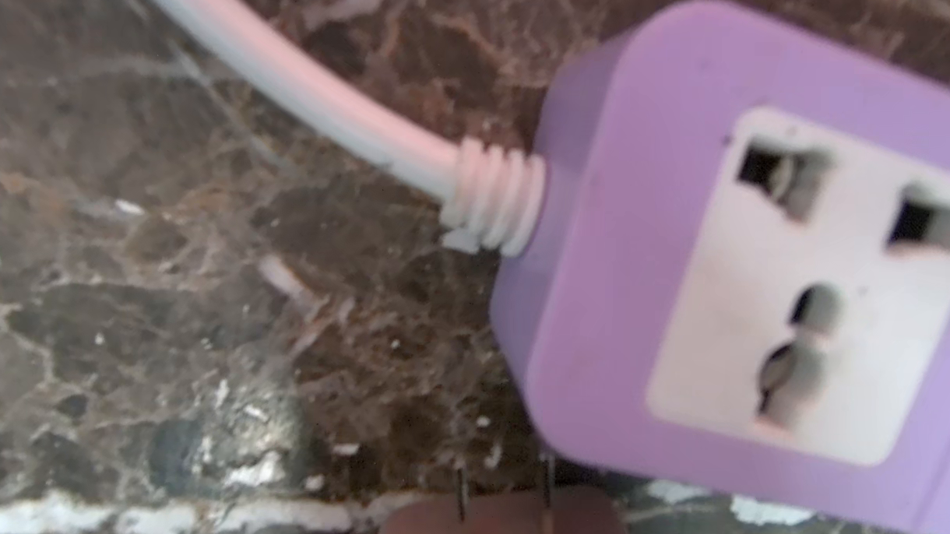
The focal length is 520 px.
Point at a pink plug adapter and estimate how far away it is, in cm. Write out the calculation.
Position in the image: (809, 228)
Endpoints: (857, 519), (949, 89)
Apparent size = sqrt((949 - 857)^2 + (519 - 89)^2) = 440 px
Real size: about 4.9 cm
Depth = focal length * real size / apparent size = 520 * 4.9 / 440 = 5.8 cm
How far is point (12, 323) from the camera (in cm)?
8.0
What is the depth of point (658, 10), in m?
0.081
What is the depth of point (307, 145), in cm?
7.9
